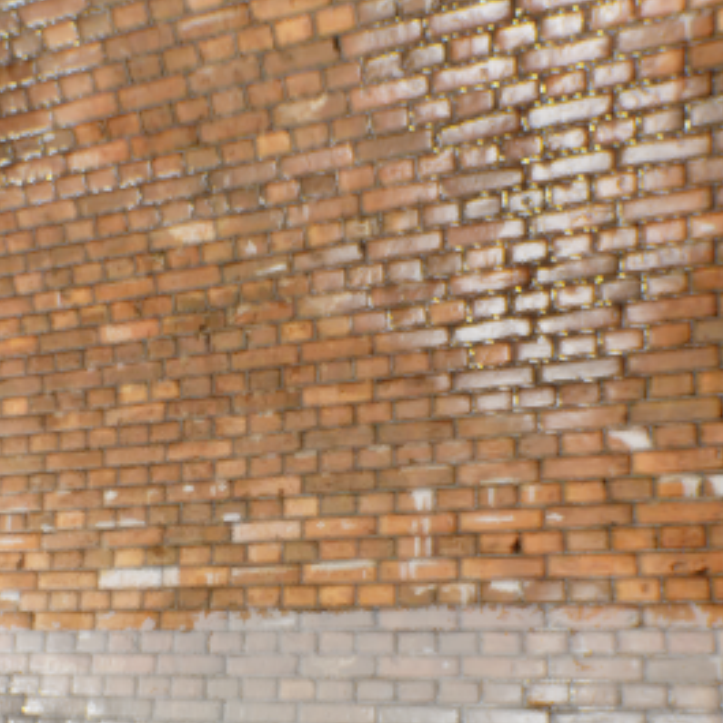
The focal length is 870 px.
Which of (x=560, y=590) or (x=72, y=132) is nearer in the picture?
(x=560, y=590)

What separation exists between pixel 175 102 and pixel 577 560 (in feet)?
7.84

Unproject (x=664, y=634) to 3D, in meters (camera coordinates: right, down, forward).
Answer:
(1.04, 0.97, 3.08)

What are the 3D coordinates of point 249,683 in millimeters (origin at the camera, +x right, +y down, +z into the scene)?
(-448, 1295, 3305)

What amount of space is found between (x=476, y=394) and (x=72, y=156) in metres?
2.00

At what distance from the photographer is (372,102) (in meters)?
3.59

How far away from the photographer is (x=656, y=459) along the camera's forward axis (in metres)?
3.32

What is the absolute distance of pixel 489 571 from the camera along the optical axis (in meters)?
3.29

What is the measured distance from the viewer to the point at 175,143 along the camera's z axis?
148 inches

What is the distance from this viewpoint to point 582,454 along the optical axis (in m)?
3.38

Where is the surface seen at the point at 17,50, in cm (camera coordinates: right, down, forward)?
(-143, -124, 371)

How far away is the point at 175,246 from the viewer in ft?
12.6

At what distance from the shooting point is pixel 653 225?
11.4ft

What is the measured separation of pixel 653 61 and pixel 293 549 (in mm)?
2171

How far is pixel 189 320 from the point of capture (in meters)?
3.85

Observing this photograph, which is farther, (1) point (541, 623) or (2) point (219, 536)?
(2) point (219, 536)

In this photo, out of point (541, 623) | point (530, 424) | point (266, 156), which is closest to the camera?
point (541, 623)

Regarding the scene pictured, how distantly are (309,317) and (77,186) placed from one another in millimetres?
1183

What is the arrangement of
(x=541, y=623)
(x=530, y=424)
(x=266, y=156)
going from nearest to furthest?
(x=541, y=623) < (x=530, y=424) < (x=266, y=156)

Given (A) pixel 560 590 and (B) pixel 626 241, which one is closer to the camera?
(A) pixel 560 590

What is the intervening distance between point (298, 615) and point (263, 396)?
94 centimetres

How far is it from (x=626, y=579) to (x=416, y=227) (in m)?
1.56

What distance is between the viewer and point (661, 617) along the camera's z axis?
3105mm
